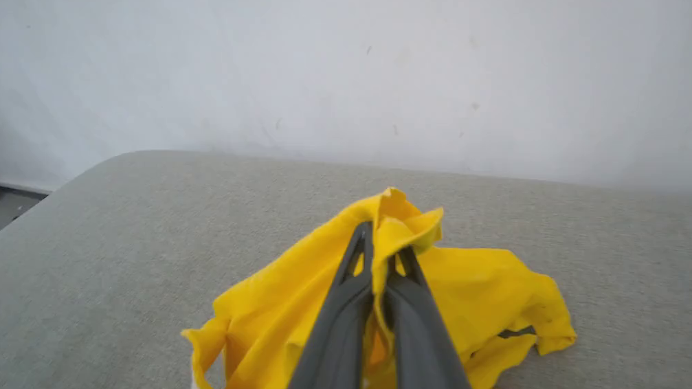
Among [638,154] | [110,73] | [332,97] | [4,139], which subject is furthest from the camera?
[4,139]

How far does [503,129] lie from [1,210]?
5.841 feet

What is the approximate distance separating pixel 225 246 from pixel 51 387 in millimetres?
165

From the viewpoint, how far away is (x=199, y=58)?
624 millimetres

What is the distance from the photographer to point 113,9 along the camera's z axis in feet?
2.058

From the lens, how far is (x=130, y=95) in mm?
779

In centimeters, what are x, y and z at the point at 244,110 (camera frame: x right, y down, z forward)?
(-19.1, -16.1, 66.5)

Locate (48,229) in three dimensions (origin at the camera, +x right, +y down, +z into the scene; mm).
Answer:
(-369, 43, 448)

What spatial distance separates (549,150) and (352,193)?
303 mm

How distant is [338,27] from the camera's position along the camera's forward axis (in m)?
0.478

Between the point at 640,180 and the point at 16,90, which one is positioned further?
the point at 16,90

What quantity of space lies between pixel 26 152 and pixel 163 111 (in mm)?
828

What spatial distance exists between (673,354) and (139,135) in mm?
1010

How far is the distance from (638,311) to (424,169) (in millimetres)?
383

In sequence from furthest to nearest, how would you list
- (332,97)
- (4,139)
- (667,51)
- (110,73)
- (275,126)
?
(4,139)
(110,73)
(275,126)
(332,97)
(667,51)

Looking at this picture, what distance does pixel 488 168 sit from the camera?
20.69 inches

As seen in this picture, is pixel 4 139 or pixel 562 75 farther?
pixel 4 139

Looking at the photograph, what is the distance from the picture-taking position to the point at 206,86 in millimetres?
664

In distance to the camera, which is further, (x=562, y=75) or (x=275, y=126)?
(x=275, y=126)

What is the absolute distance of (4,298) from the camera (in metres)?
0.365

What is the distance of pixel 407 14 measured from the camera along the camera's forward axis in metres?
0.427

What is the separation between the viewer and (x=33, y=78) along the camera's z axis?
894 millimetres

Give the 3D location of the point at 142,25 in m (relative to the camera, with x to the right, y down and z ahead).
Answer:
(-0.362, -0.301, 0.626)
